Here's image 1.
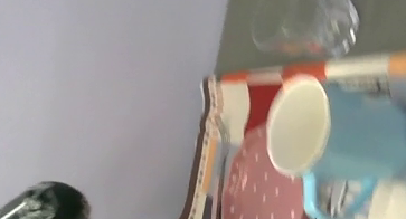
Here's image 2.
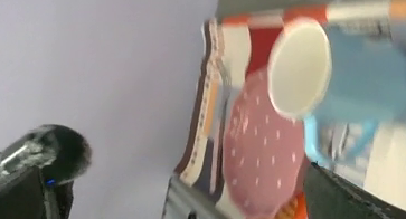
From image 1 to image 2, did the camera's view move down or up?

Down.

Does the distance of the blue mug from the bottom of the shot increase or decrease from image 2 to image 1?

Decrease.

